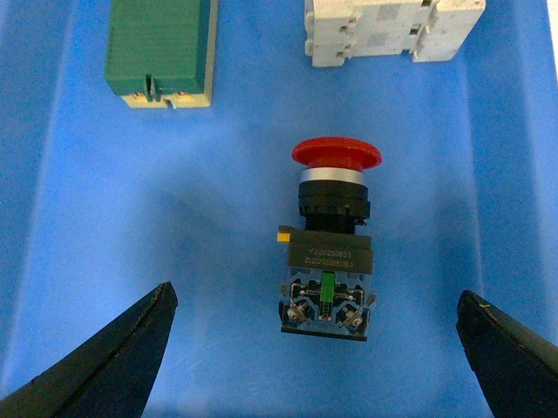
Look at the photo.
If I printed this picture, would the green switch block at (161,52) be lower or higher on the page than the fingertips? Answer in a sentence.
The green switch block at (161,52) is higher in the picture.
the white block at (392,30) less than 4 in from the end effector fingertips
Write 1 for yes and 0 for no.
0
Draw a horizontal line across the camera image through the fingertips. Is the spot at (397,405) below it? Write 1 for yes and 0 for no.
1.
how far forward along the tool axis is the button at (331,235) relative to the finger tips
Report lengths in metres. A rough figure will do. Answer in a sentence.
Depth-wise, along the approach, the button at (331,235) lies in front of the fingers by 0.03 m.
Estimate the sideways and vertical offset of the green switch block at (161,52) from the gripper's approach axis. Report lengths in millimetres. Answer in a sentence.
The sideways and vertical offset from the gripper's axis to the green switch block at (161,52) is 61 mm to the left and 55 mm up.
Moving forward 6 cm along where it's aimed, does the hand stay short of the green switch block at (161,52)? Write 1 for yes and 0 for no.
1
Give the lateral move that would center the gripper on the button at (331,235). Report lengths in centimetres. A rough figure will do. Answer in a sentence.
Measured sideways from the fingers, the position of the button at (331,235) is 1 cm to the right.
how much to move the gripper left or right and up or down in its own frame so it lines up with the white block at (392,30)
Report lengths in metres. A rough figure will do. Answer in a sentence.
To center the white block at (392,30) on the tool axis, the gripper moves 0.04 m to the right and 0.06 m up.
